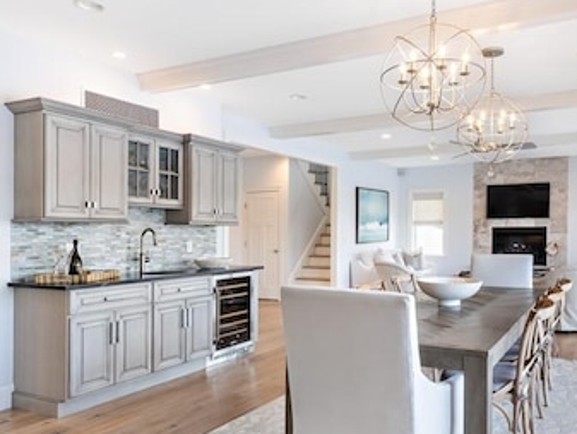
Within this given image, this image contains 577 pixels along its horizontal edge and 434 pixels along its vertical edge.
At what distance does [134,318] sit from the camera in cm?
425

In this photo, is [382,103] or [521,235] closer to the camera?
[382,103]

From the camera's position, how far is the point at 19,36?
4.28m

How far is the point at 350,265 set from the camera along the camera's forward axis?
9973mm

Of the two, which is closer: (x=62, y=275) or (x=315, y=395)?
(x=315, y=395)

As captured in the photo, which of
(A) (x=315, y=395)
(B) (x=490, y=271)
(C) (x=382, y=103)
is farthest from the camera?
(C) (x=382, y=103)

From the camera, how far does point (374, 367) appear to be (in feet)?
6.43

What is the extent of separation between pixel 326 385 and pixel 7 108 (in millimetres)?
3292

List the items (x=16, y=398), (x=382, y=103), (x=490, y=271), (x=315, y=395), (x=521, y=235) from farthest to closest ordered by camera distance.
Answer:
1. (x=521, y=235)
2. (x=382, y=103)
3. (x=490, y=271)
4. (x=16, y=398)
5. (x=315, y=395)

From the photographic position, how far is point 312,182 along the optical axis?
35.9ft

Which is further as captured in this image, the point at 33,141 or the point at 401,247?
the point at 401,247

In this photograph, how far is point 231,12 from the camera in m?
3.83

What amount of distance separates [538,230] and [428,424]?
31.4 ft

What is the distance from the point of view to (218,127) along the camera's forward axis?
6.19m

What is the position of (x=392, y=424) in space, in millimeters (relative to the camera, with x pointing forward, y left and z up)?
(1958, -381, -757)

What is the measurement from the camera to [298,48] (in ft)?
14.3

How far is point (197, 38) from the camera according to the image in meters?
4.31

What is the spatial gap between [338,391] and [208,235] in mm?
4022

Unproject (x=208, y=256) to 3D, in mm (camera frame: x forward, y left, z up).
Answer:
(5861, 836, -424)

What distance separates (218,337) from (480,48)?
331 cm

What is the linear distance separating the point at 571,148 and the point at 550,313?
749cm

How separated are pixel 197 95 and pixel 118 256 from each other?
6.27 feet

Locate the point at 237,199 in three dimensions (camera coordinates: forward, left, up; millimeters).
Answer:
(5884, 529, 166)
